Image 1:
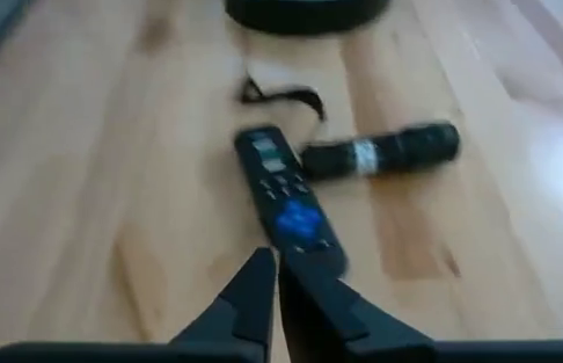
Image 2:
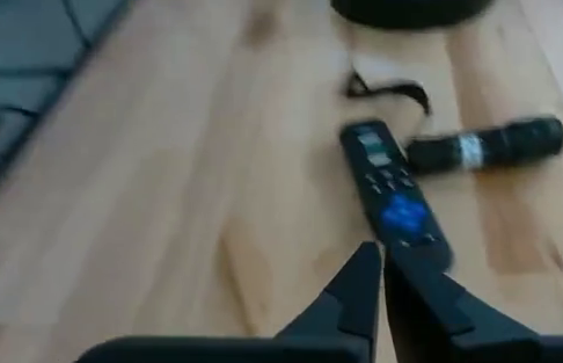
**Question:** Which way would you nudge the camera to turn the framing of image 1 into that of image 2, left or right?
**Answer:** Left.

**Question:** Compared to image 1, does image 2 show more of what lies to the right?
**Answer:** No.

